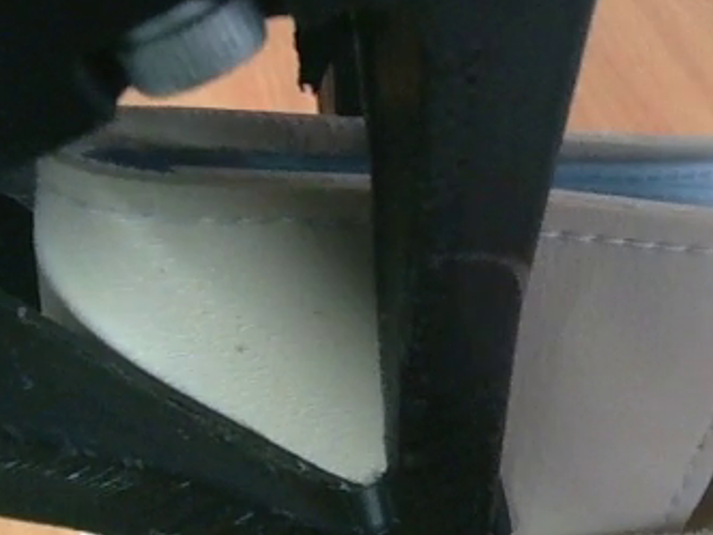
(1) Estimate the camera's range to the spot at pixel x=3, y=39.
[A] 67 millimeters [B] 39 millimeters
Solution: [B] 39 millimeters
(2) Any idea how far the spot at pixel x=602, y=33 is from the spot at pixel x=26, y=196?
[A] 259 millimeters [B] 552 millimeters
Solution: [B] 552 millimeters
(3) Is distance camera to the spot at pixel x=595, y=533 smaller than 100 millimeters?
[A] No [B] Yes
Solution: [B] Yes
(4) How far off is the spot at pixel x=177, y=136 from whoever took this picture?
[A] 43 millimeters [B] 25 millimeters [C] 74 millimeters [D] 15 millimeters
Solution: [C] 74 millimeters
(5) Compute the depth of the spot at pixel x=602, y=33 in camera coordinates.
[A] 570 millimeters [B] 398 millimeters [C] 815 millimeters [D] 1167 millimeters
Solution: [A] 570 millimeters
